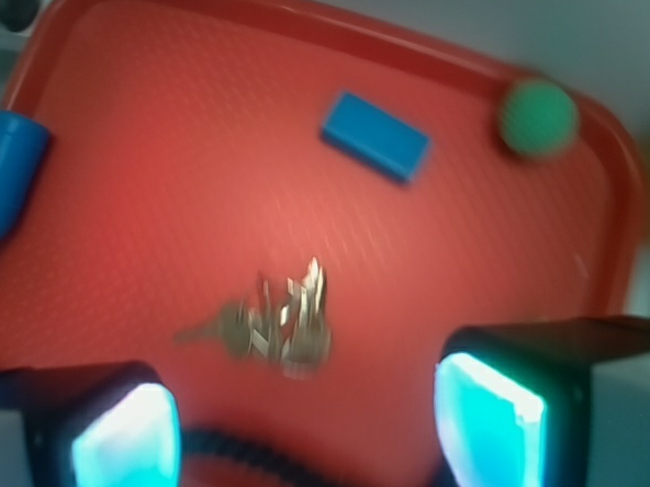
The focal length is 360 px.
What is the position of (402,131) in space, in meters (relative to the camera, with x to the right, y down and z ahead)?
(0.048, -0.070, 0.227)

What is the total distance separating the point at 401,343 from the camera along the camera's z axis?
8.68 inches

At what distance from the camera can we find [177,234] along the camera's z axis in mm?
228

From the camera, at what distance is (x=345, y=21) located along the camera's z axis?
229mm

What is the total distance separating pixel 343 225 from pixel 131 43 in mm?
196

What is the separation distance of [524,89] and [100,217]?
0.277 meters

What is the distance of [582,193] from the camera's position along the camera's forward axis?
0.756 feet

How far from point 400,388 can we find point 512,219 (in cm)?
12.6

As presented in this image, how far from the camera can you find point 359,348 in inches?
8.67

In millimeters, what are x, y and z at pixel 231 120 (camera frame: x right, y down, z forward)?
(-62, -81, 237)

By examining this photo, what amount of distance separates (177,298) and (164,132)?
0.111 m

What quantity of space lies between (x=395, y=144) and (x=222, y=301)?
14.5 cm

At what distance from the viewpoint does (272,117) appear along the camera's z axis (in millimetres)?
237

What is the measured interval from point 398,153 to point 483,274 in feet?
0.302

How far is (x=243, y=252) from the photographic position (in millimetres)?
227

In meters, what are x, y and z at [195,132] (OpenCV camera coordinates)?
(-0.085, -0.074, 0.236)

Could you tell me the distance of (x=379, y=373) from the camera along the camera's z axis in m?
0.218

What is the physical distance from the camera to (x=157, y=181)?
232 millimetres
